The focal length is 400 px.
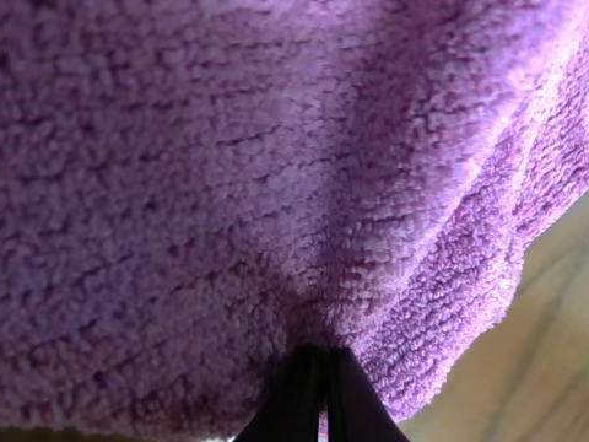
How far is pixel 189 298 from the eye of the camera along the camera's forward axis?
3.33 inches

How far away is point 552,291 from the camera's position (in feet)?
0.466

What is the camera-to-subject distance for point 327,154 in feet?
0.309

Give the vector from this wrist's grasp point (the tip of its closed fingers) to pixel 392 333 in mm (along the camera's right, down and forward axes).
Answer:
(22, -3, 14)

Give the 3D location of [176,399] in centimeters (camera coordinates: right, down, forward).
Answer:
(-2.5, 3.8, 8.6)

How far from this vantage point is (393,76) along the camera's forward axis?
0.308 ft

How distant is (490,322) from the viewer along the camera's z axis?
127 millimetres

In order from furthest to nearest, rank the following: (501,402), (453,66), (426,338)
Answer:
(501,402) → (426,338) → (453,66)

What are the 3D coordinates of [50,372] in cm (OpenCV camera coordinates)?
(-4.4, 2.7, 7.4)

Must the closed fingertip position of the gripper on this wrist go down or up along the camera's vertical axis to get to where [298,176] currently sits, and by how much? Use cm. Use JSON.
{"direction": "up", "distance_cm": 4.4}

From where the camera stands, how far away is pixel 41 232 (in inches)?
2.77

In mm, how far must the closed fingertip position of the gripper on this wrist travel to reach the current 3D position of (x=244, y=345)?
17

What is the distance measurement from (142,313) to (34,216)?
0.026m

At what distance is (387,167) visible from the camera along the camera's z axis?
0.318 ft

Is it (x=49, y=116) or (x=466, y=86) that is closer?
(x=49, y=116)

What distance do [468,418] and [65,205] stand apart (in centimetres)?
13.6

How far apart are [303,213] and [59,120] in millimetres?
51

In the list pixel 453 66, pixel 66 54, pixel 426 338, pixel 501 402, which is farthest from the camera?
pixel 501 402

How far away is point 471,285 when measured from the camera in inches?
4.60

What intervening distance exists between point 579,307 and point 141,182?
6.61 inches

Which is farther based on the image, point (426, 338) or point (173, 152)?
point (426, 338)

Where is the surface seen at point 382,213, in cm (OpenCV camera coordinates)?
(2.2, -0.2, 9.8)

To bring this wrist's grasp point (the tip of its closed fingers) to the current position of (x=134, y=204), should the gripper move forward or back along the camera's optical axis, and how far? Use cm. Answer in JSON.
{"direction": "back", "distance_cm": 1.9}

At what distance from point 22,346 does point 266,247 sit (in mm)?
48

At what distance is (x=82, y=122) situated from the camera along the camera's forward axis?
2.76 inches

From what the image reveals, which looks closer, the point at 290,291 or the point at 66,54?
the point at 66,54

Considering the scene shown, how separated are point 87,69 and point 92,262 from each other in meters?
0.034
